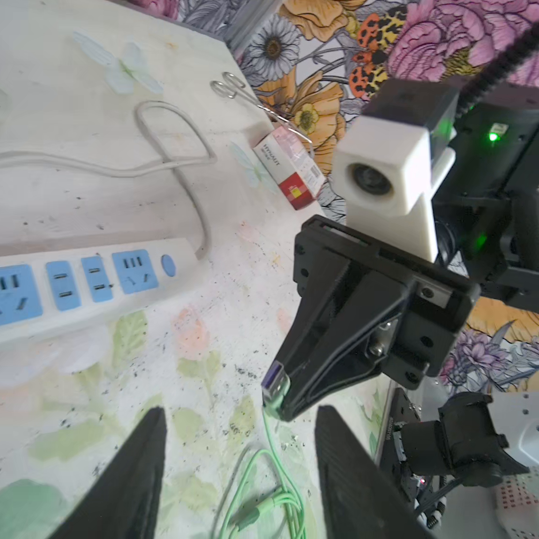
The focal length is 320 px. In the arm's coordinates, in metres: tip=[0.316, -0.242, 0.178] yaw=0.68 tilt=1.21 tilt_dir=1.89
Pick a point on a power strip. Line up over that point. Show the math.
Power strip: at (4, 302)
Spot straight below the gripper: (56, 456)
Gap right in the picture ≈ -0.059 m
Gap up in the picture ≈ 0.072 m
Picture right, in the arm's axes = (cos(yaw), sin(yaw)) = (cos(0.68), sin(0.68)) = (0.778, 0.629)
Picture up, in the arm's axes = (-sin(yaw), cos(yaw)) = (-0.629, 0.778)
Move = gap right × picture right + gap up × picture up = -0.059 × (0.778, 0.629) + 0.072 × (-0.629, 0.778) = (-0.091, 0.019) m
Target = tip + move = (0.316, -0.242) + (-0.091, 0.019) = (0.225, -0.223) m
Distance to move = √((-0.091)² + 0.019²) = 0.093 m
Lined up before moving (within 0.02 m)? 0.093 ≥ 0.02, so no
